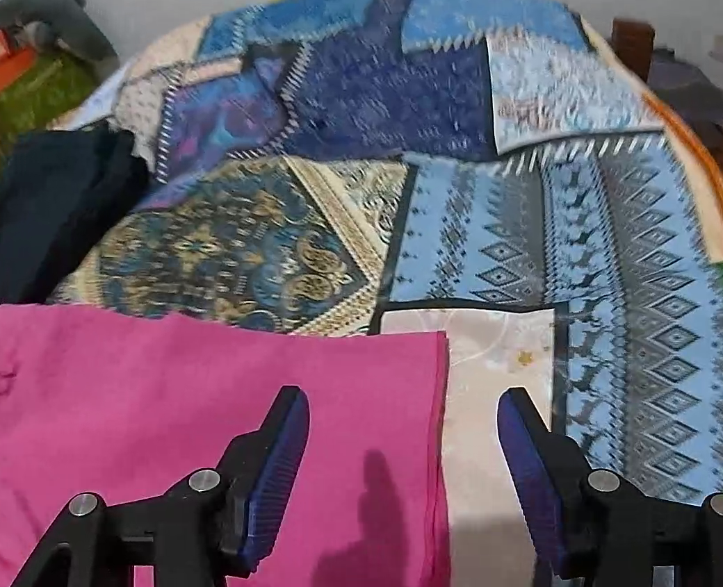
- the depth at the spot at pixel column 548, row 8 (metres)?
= 0.383
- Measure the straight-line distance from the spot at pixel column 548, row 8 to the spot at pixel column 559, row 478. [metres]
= 0.512
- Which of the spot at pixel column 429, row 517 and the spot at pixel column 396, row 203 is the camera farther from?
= spot at pixel column 396, row 203
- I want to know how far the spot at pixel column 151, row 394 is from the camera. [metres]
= 0.209
